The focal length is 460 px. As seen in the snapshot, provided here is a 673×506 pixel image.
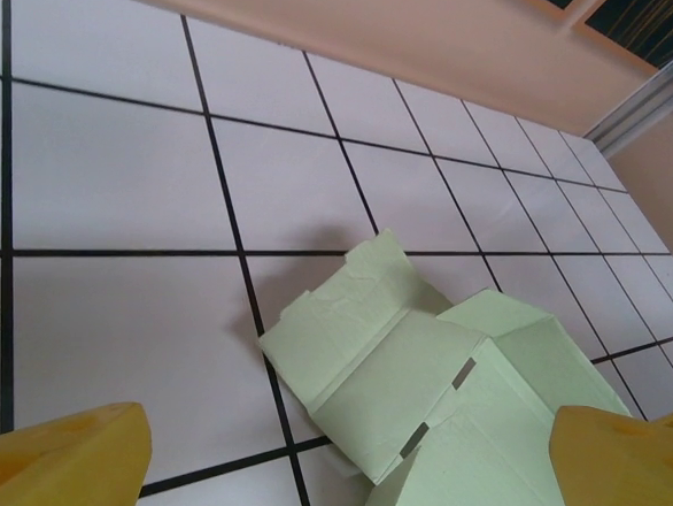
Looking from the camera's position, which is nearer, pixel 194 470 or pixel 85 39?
pixel 194 470

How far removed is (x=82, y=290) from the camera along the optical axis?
18.9 centimetres

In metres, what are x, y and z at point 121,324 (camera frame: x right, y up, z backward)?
(-0.090, -0.030, -0.189)

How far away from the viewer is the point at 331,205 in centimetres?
29.5

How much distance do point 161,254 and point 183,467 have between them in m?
0.095

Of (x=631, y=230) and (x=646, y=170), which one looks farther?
(x=646, y=170)

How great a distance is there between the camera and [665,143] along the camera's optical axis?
0.645 metres

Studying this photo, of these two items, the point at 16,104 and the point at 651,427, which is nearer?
the point at 651,427

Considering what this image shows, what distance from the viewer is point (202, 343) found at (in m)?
0.202

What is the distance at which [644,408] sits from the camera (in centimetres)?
35.3

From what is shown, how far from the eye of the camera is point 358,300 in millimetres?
237

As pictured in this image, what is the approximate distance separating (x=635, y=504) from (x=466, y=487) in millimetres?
172

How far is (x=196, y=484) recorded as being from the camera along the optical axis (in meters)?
0.170

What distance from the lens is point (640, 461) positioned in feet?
0.220

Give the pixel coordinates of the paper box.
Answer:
(461, 373)

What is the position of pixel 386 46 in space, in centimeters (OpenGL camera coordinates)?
(4.9, 20.0, -44.3)

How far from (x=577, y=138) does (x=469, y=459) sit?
55.9 cm

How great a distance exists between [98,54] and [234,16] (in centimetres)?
13.7
